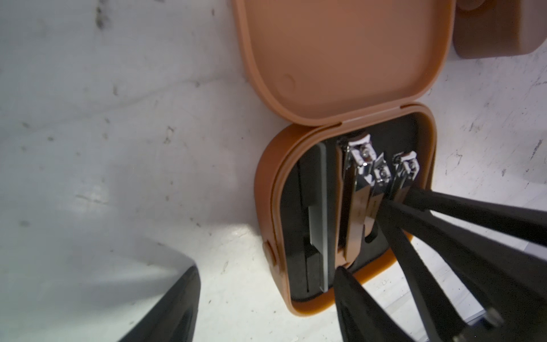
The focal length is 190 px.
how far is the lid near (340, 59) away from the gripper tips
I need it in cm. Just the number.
9.8
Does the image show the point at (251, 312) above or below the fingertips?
below
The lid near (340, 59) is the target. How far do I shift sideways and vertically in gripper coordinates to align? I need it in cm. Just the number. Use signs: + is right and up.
2.9, 9.0
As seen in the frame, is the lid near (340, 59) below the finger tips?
no
